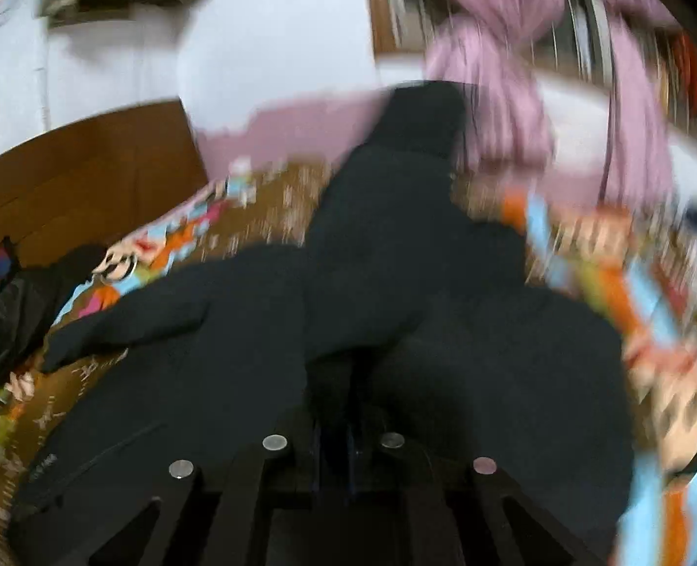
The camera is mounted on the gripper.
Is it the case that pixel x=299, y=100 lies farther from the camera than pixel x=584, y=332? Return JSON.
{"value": true}
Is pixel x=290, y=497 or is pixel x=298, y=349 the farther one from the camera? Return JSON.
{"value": "pixel x=298, y=349"}
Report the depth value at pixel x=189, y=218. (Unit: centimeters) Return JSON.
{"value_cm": 85.4}
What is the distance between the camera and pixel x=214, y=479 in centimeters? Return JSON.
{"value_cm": 5.9}
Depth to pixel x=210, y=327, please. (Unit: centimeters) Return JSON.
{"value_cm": 31.4}
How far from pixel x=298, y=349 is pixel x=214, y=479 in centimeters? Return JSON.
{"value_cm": 23.0}
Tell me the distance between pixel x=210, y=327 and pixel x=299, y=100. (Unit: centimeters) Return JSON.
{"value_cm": 103.8}
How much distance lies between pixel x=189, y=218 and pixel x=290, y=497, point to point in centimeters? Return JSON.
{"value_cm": 97.1}
